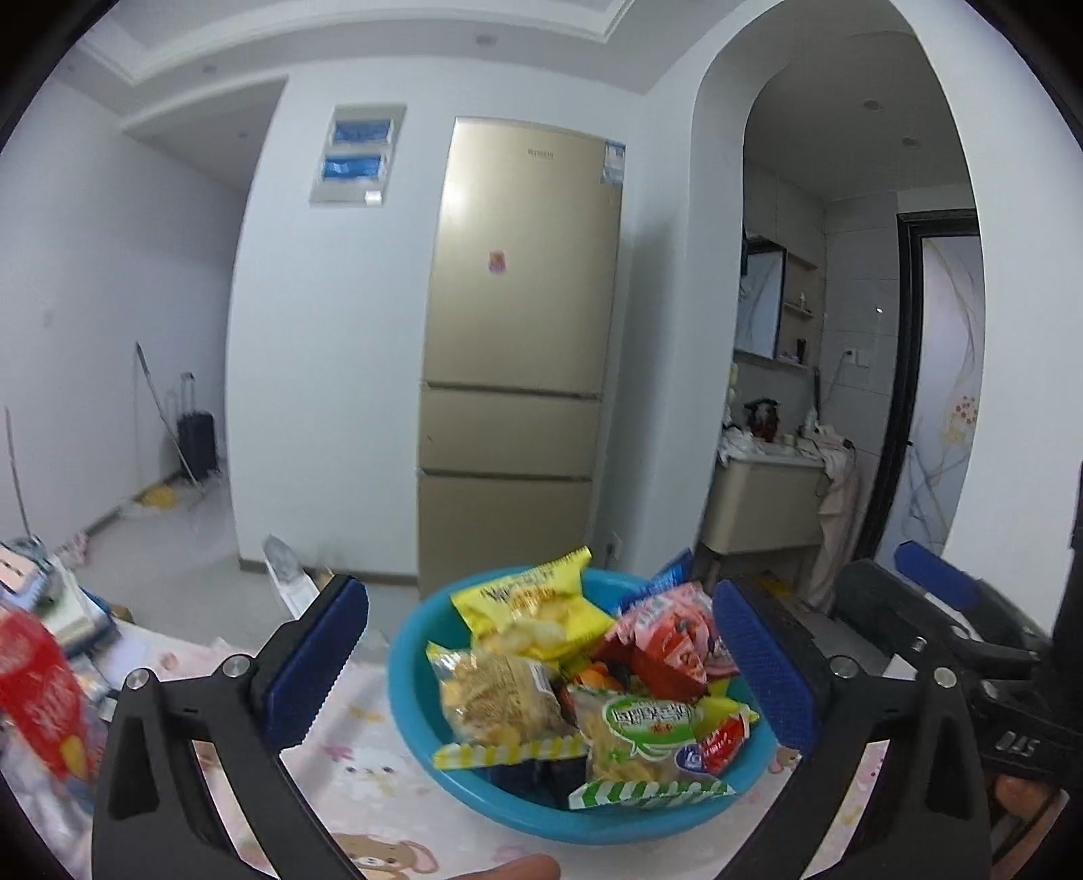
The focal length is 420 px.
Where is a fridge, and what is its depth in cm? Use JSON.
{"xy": [524, 260], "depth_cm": 105.8}
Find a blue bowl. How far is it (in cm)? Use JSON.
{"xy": [411, 682], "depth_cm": 27.9}
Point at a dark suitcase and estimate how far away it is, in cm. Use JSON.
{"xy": [193, 426], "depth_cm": 220.8}
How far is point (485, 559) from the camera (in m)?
1.270
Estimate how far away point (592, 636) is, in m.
0.314
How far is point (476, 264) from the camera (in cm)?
103.6
